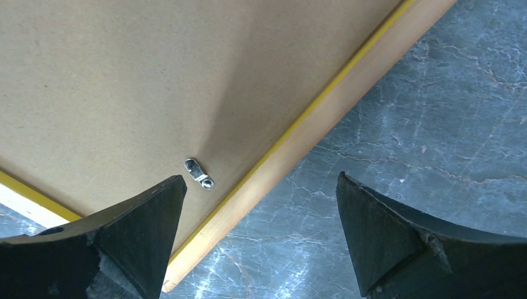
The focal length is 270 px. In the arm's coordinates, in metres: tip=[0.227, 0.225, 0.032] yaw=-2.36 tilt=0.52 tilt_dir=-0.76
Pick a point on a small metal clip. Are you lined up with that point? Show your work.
Small metal clip: at (200, 177)
Spot straight below the gripper: (259, 175)
Gap right in the picture ≈ -0.036 m
Gap up in the picture ≈ -0.005 m
Picture right, in the arm's axes = (cos(yaw), sin(yaw)) = (cos(-2.36), sin(-2.36)) = (-0.710, -0.704)
Picture up, in the arm's axes = (-sin(yaw), cos(yaw)) = (0.704, -0.710)
Move = gap right · picture right + gap up · picture up = -0.036 · (-0.710, -0.704) + (-0.005) · (0.704, -0.710) = (0.022, 0.029) m
Goal = tip + move = (0.227, 0.225) + (0.022, 0.029) = (0.249, 0.254) m
Length of the move = √(0.022² + 0.029²) = 0.036 m
Lined up (within 0.02 m)? 0.036 ≥ 0.02, so no
